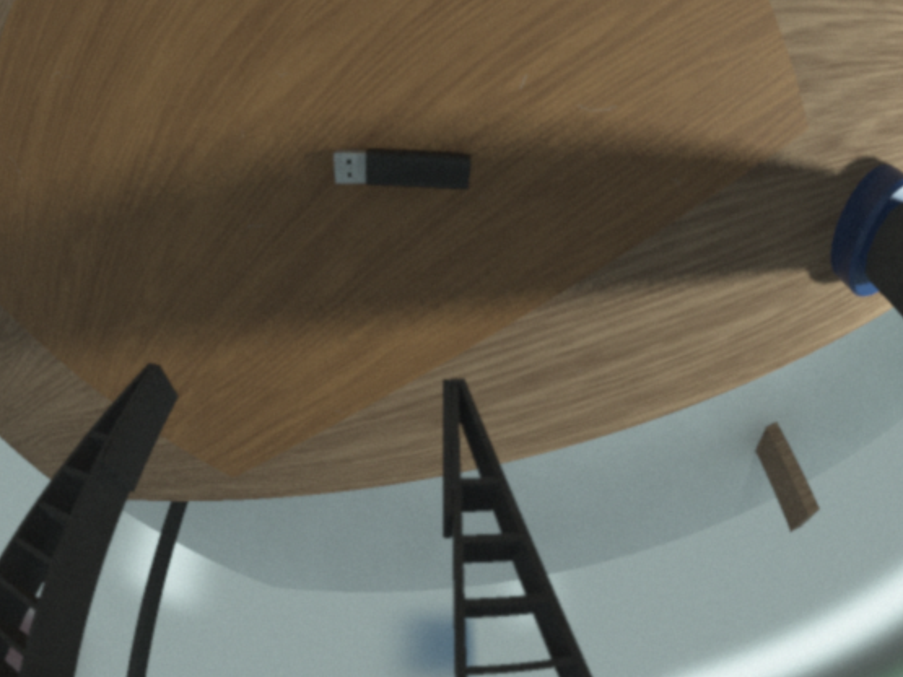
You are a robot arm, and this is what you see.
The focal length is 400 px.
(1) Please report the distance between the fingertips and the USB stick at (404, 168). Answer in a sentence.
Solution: I estimate 86 mm.
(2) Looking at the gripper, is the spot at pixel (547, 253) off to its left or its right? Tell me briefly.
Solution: Right.
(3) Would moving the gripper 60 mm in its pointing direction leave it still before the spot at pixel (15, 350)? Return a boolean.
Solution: true
